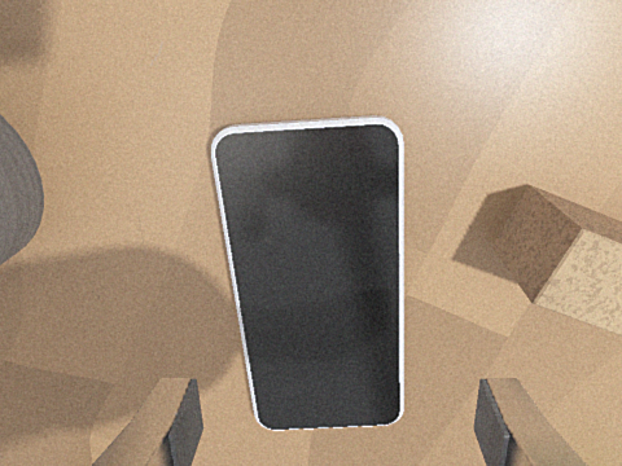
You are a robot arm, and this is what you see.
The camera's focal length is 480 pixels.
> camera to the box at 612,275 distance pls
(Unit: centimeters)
15.6 cm
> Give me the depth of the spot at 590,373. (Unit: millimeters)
231 mm
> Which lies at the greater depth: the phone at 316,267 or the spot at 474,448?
the spot at 474,448
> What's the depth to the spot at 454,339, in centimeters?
22.6 cm
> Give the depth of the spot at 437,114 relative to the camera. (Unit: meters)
0.184 m
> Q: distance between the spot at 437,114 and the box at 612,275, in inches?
3.3 in
